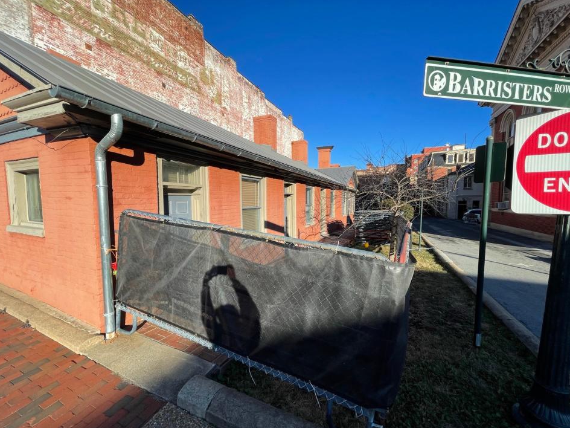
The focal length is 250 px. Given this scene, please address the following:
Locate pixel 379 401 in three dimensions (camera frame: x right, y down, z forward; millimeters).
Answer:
(652, 1293, 1732)

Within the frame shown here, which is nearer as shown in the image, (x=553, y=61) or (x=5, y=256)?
(x=553, y=61)

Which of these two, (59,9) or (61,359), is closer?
(61,359)

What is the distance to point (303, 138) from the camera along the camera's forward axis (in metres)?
24.6

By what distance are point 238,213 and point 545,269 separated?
360 inches

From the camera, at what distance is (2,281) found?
191 inches

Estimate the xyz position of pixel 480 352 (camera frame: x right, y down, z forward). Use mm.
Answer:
(2552, 1801, 3284)

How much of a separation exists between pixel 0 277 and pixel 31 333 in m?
2.50

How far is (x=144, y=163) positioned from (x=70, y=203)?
1058 mm

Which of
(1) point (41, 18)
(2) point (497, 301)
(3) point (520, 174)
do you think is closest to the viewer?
(3) point (520, 174)

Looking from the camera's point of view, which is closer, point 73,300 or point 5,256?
point 73,300

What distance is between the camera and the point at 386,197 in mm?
8449

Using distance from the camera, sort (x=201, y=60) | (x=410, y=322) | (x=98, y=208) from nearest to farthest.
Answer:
(x=98, y=208) → (x=410, y=322) → (x=201, y=60)

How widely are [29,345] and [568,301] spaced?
18.9 feet

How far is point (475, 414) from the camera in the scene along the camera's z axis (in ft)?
7.67

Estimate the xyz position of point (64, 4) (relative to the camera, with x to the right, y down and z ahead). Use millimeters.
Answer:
(-6125, -5810, 6985)

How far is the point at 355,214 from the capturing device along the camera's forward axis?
31.5 feet

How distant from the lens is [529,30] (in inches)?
599

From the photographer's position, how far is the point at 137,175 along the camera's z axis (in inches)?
144

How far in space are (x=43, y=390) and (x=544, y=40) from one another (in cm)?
2081

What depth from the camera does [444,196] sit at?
31.2 feet

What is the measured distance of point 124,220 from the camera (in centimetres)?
320

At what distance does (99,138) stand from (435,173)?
11.5 metres
